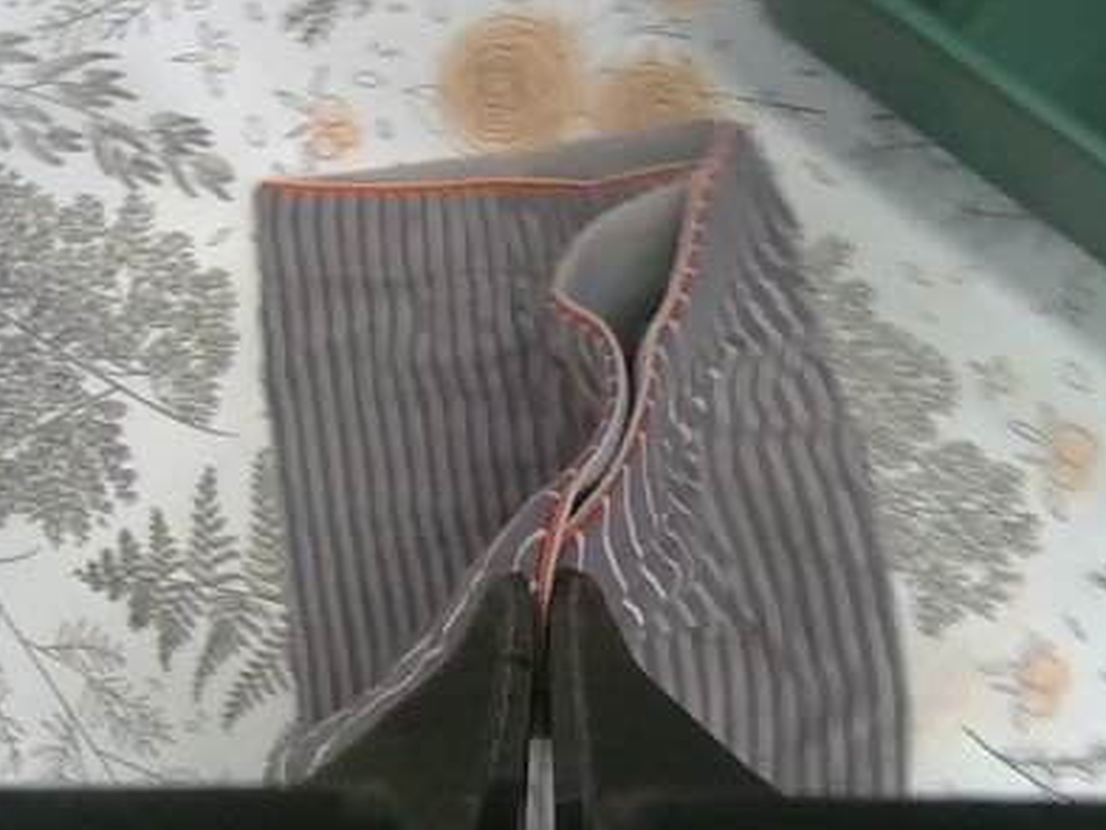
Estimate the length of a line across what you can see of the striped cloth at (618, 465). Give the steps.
Real size ≈ 16.3 cm
Opposite edges: (279, 480), (862, 455)
Size in the image = √((862 - 279)² + (480 - 455)²) = 584 px
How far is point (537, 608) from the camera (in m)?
0.130
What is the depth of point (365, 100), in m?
0.312
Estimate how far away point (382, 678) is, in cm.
31.1
